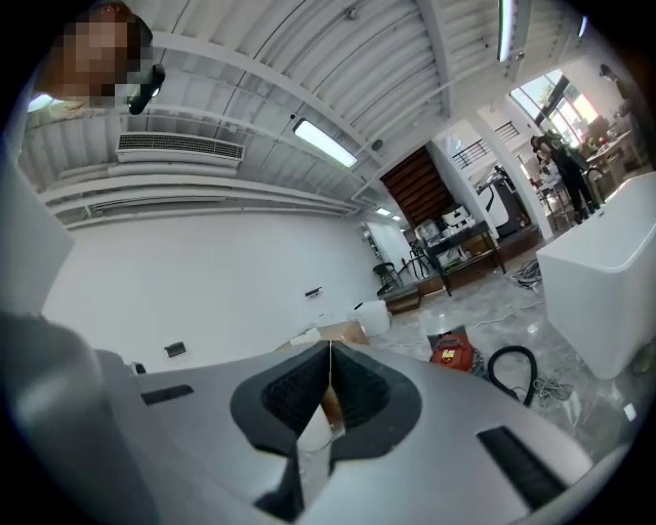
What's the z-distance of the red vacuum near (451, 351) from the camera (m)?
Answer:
0.63 meters
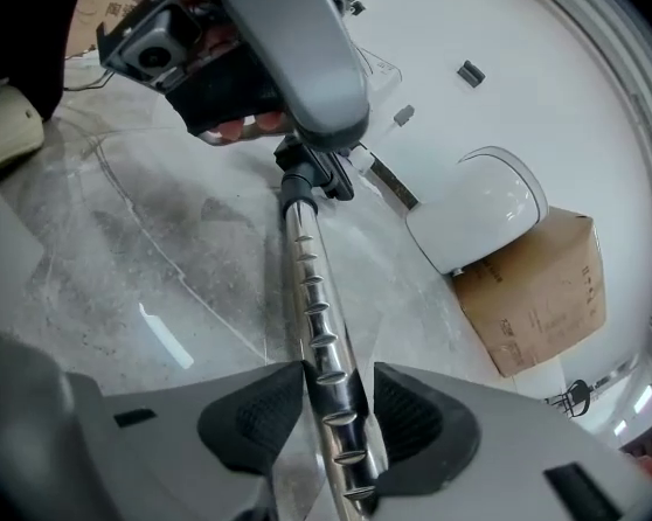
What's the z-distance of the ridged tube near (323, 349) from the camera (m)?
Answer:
0.10 meters
